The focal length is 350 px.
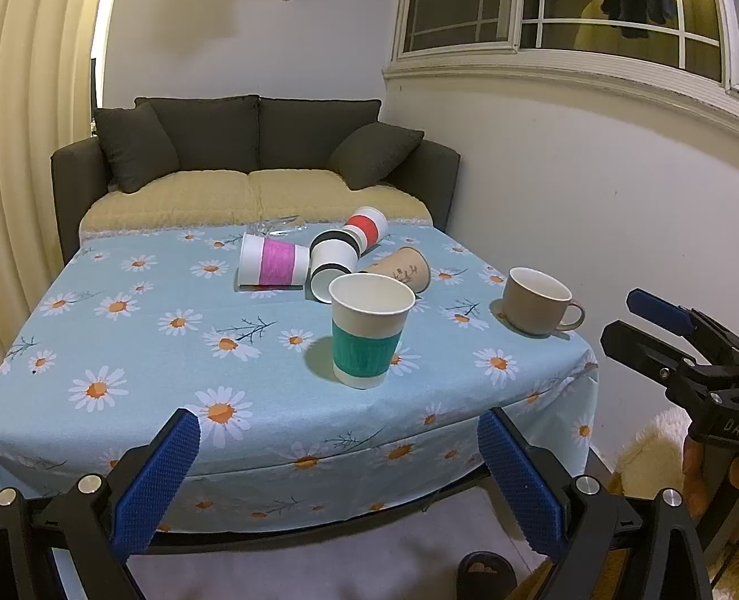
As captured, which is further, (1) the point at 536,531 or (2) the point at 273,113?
(2) the point at 273,113

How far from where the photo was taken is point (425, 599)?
17.43 inches

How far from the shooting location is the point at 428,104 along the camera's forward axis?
1249 millimetres

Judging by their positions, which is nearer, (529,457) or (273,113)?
(529,457)

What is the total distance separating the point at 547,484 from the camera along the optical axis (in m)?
0.07

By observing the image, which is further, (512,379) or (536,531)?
(512,379)

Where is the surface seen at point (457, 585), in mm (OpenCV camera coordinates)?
(177, 523, 470)

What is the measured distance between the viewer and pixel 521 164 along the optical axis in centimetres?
89.0

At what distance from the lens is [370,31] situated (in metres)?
1.35

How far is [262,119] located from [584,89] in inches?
47.91

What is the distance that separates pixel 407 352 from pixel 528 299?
18.6 centimetres

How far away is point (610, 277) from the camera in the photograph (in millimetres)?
673

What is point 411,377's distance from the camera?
34.9cm

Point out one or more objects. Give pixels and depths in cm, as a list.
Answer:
- beige mug [537,299]: 42.5 cm
- sandal [486,575]: 45.3 cm
- teal-banded paper cup [369,333]: 28.4 cm
- dark sofa [255,164]: 135.5 cm
- blue daisy-print cloth [142,333]: 33.2 cm

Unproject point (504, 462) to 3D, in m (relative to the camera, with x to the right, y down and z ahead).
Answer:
(0.041, 0.047, 0.089)

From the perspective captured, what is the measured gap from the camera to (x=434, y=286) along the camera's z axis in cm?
54.6

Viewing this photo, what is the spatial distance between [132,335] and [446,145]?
119.8cm

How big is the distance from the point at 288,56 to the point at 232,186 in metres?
0.81
